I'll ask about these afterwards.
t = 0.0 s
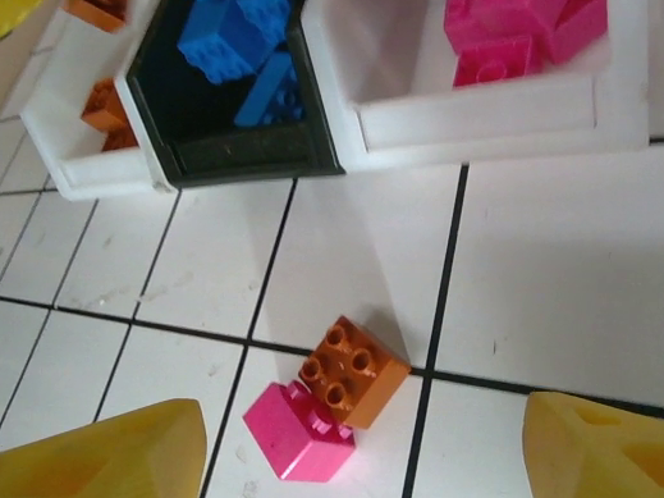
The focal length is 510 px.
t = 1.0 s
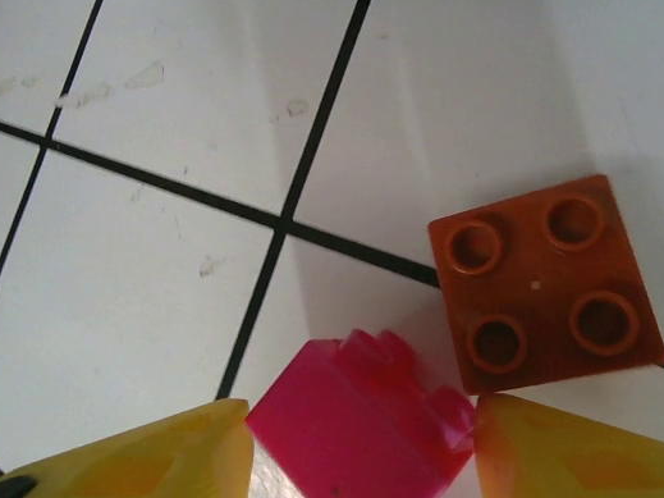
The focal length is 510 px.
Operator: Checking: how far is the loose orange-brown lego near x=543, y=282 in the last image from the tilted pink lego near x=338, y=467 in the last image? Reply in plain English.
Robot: Roughly 0.046 m.
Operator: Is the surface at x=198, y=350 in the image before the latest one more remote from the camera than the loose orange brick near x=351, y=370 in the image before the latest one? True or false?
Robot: True.
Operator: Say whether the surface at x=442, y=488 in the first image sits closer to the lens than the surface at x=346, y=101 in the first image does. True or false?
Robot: True.
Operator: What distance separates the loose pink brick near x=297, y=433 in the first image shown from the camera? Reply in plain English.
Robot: It's 0.188 m away.
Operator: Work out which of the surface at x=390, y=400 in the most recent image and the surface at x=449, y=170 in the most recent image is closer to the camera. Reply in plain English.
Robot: The surface at x=390, y=400 in the most recent image, by the look of it.
